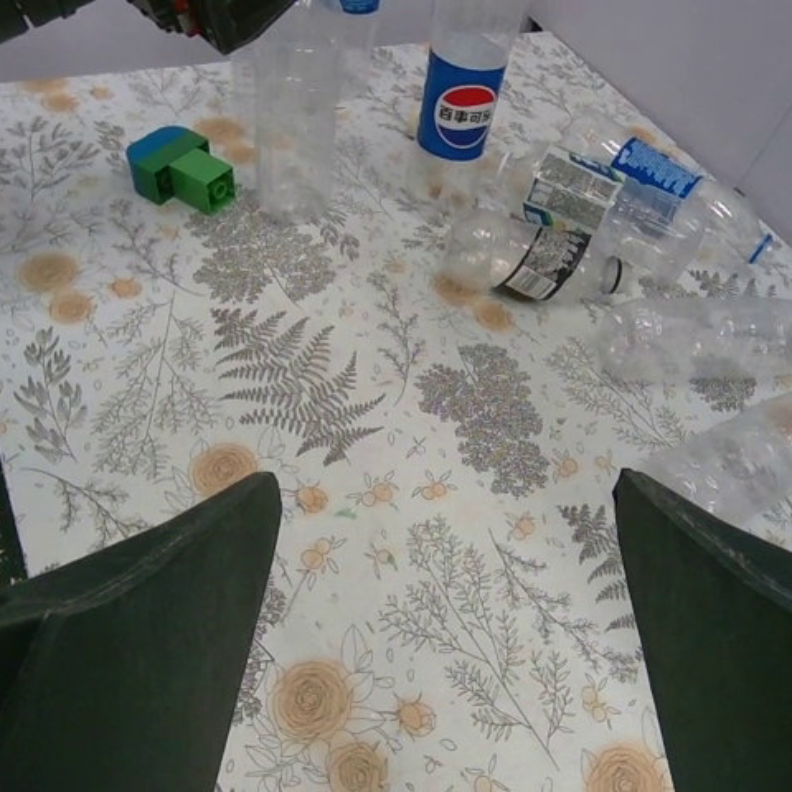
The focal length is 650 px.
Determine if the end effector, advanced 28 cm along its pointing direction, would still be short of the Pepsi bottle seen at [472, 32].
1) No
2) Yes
2
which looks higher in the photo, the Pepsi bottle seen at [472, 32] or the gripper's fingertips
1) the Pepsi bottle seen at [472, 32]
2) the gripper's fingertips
1
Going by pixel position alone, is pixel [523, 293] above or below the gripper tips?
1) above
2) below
1
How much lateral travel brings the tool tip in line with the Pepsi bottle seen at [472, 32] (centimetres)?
right by 1.3 cm
